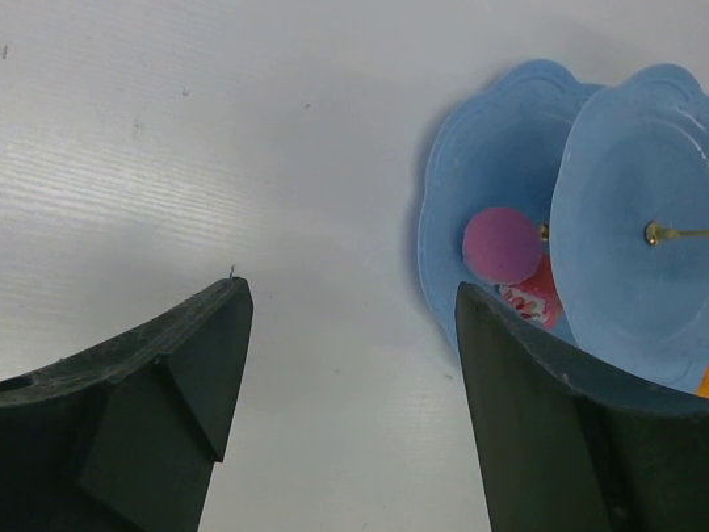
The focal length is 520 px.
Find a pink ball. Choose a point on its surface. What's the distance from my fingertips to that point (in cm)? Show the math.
Where the fingertips would meet: pixel (352, 289), depth: about 15.0 cm
Pink ball: pixel (500, 247), depth: about 35.7 cm
Ahead = object depth - fingertip depth = 35.7 - 15.0 = 20.7 cm
Right of the fingertips: about 9.7 cm
Down from the fingertips: about -0.6 cm
Total distance = sqrt(ahead^2 + right^2 + down^2) = sqrt(20.7^2 + 9.7^2 + (-0.6)^2) = 22.9 cm
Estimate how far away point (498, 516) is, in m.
0.10
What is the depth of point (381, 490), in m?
0.36
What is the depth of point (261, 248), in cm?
32.5
